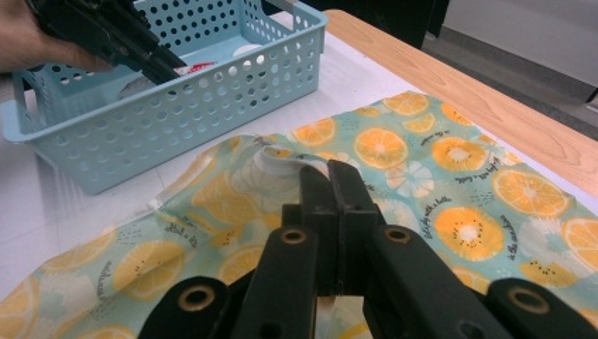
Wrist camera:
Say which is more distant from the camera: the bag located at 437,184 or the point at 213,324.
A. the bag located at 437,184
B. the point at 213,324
A. the bag located at 437,184
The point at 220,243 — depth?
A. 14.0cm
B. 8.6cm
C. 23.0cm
C. 23.0cm
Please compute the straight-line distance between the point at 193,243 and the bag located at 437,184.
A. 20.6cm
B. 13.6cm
A. 20.6cm
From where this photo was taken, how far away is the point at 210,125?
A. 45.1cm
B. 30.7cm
B. 30.7cm
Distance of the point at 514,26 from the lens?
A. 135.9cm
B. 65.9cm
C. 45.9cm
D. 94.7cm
A. 135.9cm
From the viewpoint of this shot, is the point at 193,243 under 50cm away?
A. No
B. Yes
B. Yes
